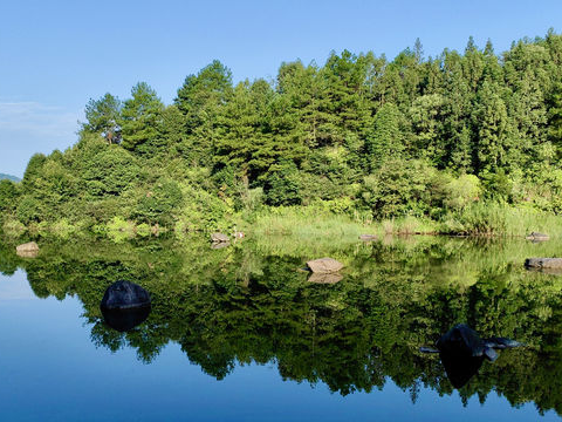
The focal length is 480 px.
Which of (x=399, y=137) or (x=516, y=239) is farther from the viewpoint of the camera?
(x=399, y=137)

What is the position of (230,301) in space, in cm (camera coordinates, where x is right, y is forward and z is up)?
(-160, 1510, -284)

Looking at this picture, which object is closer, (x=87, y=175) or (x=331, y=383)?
(x=331, y=383)

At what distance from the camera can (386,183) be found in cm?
4229

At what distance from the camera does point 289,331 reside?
1192 cm

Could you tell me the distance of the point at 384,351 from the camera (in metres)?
10.4

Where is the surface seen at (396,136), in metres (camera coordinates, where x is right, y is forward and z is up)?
(12.20, 52.27, 7.90)

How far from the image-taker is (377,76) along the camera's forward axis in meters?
70.0

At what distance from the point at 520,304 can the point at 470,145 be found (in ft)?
119

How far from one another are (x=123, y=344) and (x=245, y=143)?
131 feet

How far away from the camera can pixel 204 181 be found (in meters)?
53.6

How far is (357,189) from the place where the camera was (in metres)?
45.3

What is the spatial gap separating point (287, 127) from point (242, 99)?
654 cm

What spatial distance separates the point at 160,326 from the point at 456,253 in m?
19.4

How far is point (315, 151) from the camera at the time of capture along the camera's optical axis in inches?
2013

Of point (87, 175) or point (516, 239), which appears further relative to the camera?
point (87, 175)

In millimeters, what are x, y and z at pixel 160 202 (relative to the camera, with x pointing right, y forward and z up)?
(-12545, 50000, 916)

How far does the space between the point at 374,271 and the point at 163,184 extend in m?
34.2

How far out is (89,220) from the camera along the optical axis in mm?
54080

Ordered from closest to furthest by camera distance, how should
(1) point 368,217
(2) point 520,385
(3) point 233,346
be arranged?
(2) point 520,385 → (3) point 233,346 → (1) point 368,217

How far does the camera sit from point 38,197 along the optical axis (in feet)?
186

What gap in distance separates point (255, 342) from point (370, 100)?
194 ft

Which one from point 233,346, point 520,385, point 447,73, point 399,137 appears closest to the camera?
point 520,385
